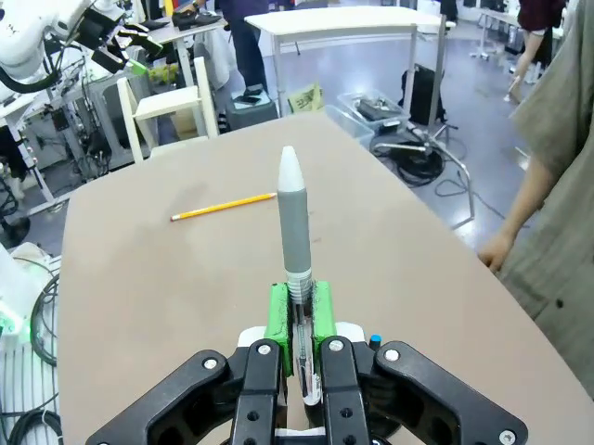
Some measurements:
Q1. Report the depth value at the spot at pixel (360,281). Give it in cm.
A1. 41.8 centimeters

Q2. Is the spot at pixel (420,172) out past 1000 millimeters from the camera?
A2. yes

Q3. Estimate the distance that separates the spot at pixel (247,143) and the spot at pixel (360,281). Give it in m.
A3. 0.395 meters

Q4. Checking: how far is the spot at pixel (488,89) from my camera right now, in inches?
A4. 119.0 inches

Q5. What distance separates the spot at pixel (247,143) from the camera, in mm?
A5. 670 millimeters

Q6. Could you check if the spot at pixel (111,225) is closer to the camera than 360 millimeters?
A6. no

